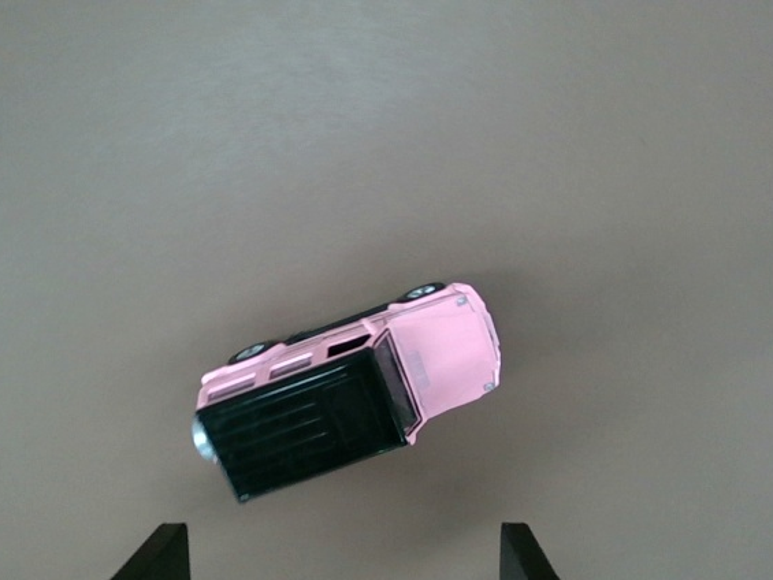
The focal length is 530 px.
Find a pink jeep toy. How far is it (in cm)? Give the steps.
Position in the image: (312, 402)
Edges: (195, 442), (496, 337)
Size in pixels = sqrt((496 - 195)^2 + (442 - 337)^2) = 319 px
Physical size: about 12.7 cm
Depth = focal length * physical size / size in pixels = 530 * 12.7 / 319 = 21.1 cm
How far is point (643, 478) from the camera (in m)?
0.27
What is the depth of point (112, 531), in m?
0.26
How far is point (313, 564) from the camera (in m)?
0.27
